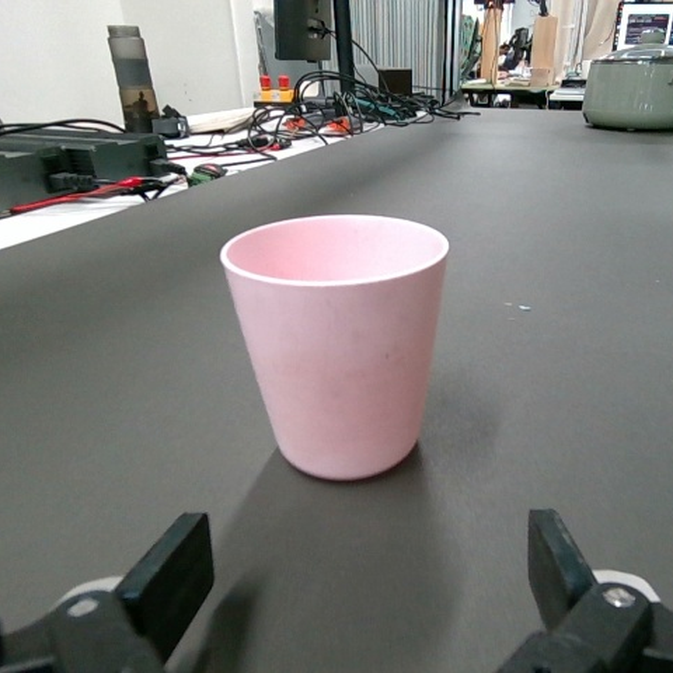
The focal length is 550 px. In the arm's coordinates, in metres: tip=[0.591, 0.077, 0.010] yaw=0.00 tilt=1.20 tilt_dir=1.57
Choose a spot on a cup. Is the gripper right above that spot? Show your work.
Cup: at (335, 293)
Where the gripper would land: (373, 562)
Offset right in the image ≈ -0.007 m
Offset up in the image ≈ 0.024 m
Image right, in the arm's axes = (cos(yaw), sin(yaw)) = (cos(0.00), sin(0.00)) = (1.000, 0.000)
Image up, in the arm's axes = (-sin(yaw), cos(yaw)) = (0.000, 1.000)
Move = offset right × image right + offset up × image up = -0.007 × (1.000, 0.000) + 0.024 × (0.000, 1.000) = (-0.007, 0.024) m
Goal = tip + move = (0.591, 0.077) + (-0.007, 0.024) = (0.584, 0.101) m
Distance to move = √((-0.007)² + 0.024²) = 0.025 m
Lined up (within 0.02 m)? 0.025 ≥ 0.02, so no
